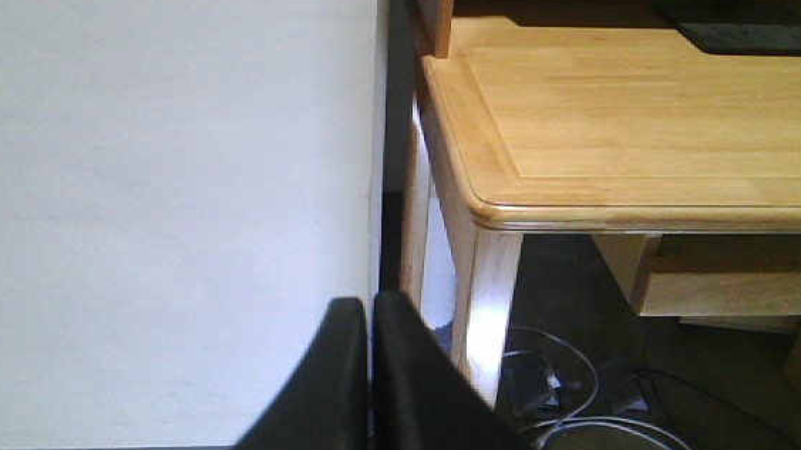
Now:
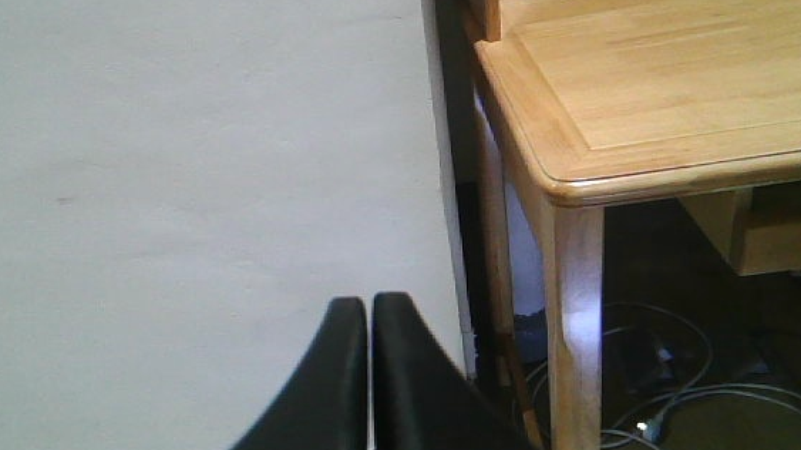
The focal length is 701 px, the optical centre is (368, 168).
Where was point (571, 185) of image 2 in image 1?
[496, 208]
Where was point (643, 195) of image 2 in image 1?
[562, 227]
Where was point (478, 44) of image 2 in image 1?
[426, 59]
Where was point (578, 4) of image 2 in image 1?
[525, 36]
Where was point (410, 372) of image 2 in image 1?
on the gripper
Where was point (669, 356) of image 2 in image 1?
[558, 384]
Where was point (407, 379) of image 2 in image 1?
on the gripper
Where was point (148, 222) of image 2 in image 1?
[63, 186]
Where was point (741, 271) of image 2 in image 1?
[640, 311]
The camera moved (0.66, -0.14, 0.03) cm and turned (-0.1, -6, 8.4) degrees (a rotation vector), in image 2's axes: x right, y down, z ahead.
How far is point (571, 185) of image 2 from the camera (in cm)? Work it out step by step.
Match in image 1: (496, 208)
Lens distortion: small
Corrected for the turn = (496, 208) rotated by (0.1, 6, -8.4) degrees = (578, 183)
Parallax in x = 578 − 571 = 7 px, too small to triangulate
Depth ≈ 50.9 cm
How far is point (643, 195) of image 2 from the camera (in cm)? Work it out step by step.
Match in image 1: (562, 227)
Lens distortion: small
Corrected for the turn = (562, 227) rotated by (0.1, 6, -8.4) degrees = (650, 192)
Parallax in x = 650 − 643 = 7 px, too small to triangulate
Depth ≈ 51.0 cm
